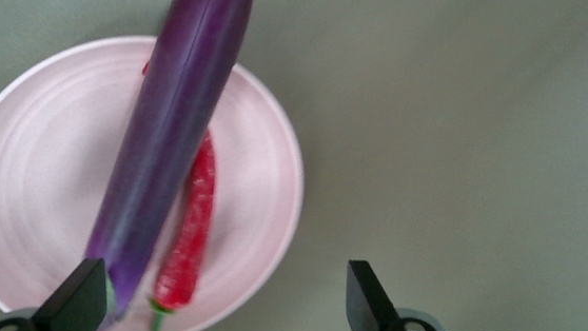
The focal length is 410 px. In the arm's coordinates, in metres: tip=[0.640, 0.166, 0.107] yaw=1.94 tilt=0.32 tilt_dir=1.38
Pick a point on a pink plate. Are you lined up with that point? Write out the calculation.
Pink plate: at (41, 149)
Where the gripper would land: (195, 177)
Error right in the image ≈ -0.088 m
Error up in the image ≈ 0.022 m
Image right, in the arm's axes = (cos(yaw), sin(yaw)) = (cos(1.94), sin(1.94)) = (-0.361, 0.933)
Image up, in the arm's axes = (-sin(yaw), cos(yaw)) = (-0.933, -0.361)
Move = error right × image right + error up × image up = -0.088 × (-0.361, 0.933) + 0.022 × (-0.933, -0.361) = (0.011, -0.090) m
Target = tip + move = (0.640, 0.166) + (0.011, -0.090) = (0.651, 0.076) m
Length of the move = √(0.011² + (-0.090)²) = 0.091 m
Lined up (within 0.02 m)? 0.091 ≥ 0.02, so no
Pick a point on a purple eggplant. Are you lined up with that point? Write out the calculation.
Purple eggplant: at (198, 45)
Where the gripper would land: (195, 177)
Error right in the image ≈ 0.000 m
Error up in the image ≈ 0.085 m
Image right, in the arm's axes = (cos(yaw), sin(yaw)) = (cos(1.94), sin(1.94)) = (-0.361, 0.933)
Image up, in the arm's axes = (-sin(yaw), cos(yaw)) = (-0.933, -0.361)
Move = error right × image right + error up × image up = 0.000 × (-0.361, 0.933) + 0.085 × (-0.933, -0.361) = (-0.079, -0.031) m
Target = tip + move = (0.640, 0.166) + (-0.079, -0.031) = (0.561, 0.135) m
Length of the move = √((-0.079)² + (-0.031)²) = 0.085 m
Lined up (within 0.02 m)? 0.085 ≥ 0.02, so no
